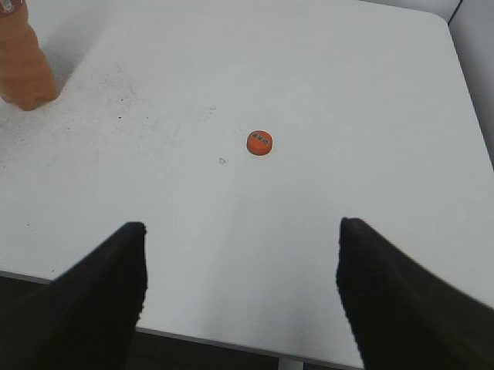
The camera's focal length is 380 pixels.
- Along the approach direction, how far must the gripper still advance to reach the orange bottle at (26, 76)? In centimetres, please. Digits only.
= 30.8
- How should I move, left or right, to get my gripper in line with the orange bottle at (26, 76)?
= left
